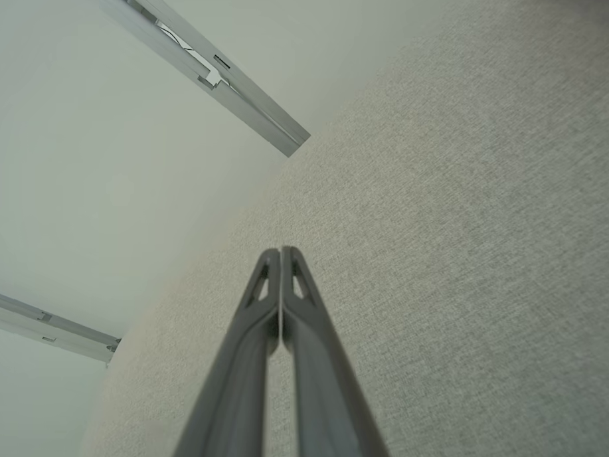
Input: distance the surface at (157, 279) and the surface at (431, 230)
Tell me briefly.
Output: As the crow flies, the surface at (157, 279) to the surface at (431, 230) is 96.5 centimeters.
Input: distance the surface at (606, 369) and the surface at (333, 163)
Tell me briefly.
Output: As the crow flies, the surface at (606, 369) to the surface at (333, 163) is 25.3 centimeters.
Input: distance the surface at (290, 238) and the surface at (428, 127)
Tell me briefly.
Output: As the crow flies, the surface at (290, 238) to the surface at (428, 127) is 14.7 centimeters.
